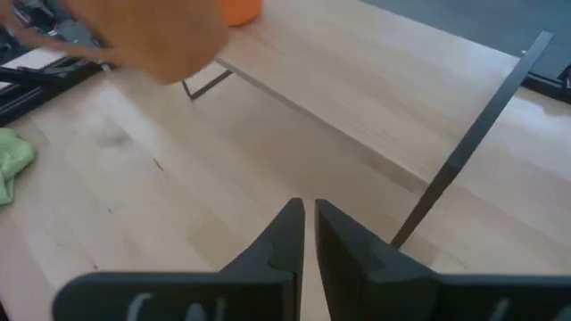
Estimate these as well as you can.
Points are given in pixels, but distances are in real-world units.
- range point (56, 88) to point (467, 255): 701 millimetres.
- nearer of point (372, 90) and point (363, 203): Point (372, 90).
- point (467, 255) depth: 335 millimetres.
- camera depth of point (221, 216): 381 millimetres.
